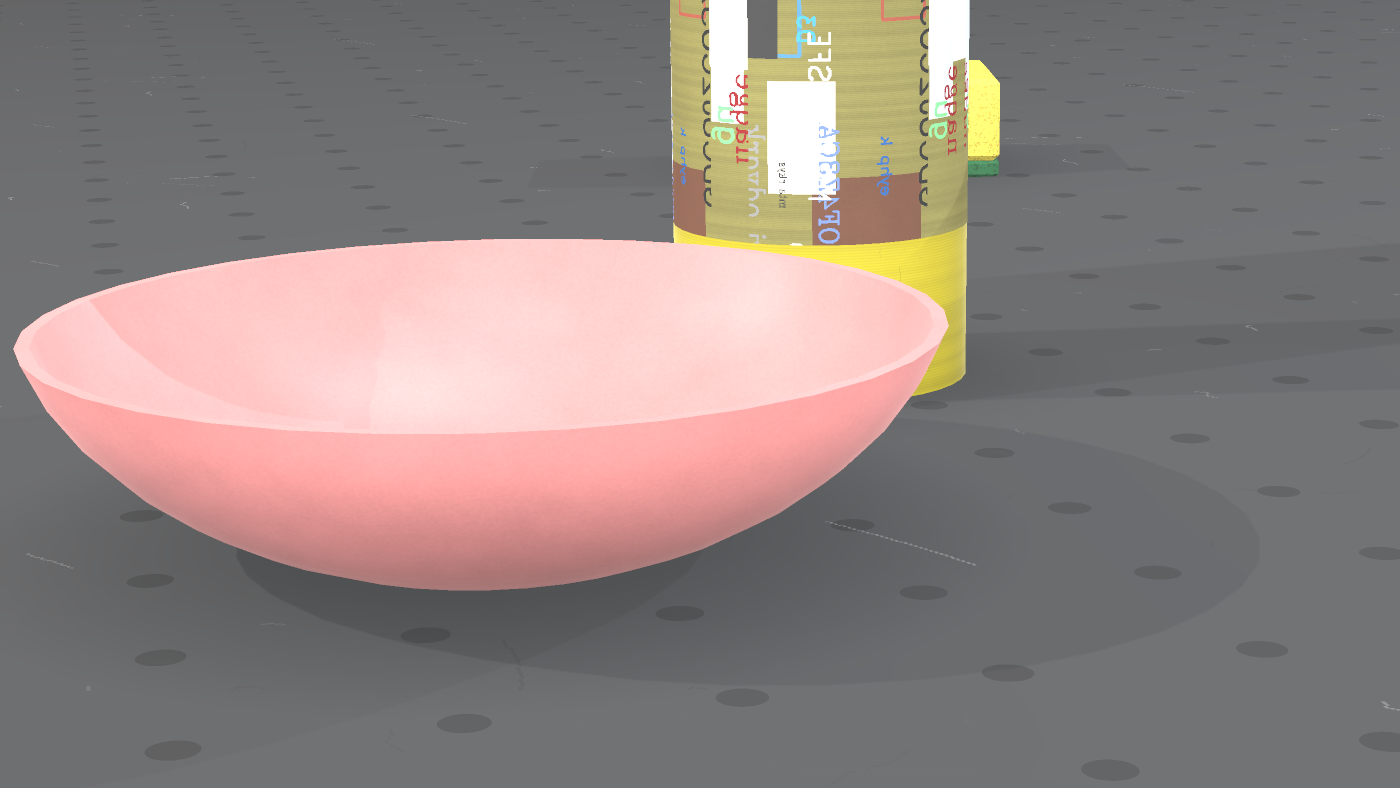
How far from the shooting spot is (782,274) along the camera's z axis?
0.625m

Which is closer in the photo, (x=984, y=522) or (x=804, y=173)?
(x=984, y=522)

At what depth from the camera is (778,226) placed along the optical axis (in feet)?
2.194

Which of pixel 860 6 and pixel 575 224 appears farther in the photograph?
pixel 575 224

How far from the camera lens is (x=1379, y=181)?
1.003 meters

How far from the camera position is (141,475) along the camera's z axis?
506mm

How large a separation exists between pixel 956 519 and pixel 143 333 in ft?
0.602

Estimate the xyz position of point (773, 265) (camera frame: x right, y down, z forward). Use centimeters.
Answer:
(1.7, -3.0, 62.8)

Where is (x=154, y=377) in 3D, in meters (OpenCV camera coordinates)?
(-0.119, -0.004, 0.595)

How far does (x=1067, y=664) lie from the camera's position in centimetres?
48.5

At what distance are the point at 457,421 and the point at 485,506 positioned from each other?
0.147 meters

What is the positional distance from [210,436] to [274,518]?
0.022m

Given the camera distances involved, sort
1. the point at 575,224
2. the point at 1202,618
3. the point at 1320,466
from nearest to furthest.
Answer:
the point at 1202,618, the point at 1320,466, the point at 575,224

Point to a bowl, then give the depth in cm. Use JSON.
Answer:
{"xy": [483, 371], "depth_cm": 63.8}

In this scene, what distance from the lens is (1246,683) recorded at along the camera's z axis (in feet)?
1.554

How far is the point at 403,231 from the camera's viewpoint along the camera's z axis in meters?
0.926

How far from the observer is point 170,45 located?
4.977ft

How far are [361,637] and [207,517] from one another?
0.037 m
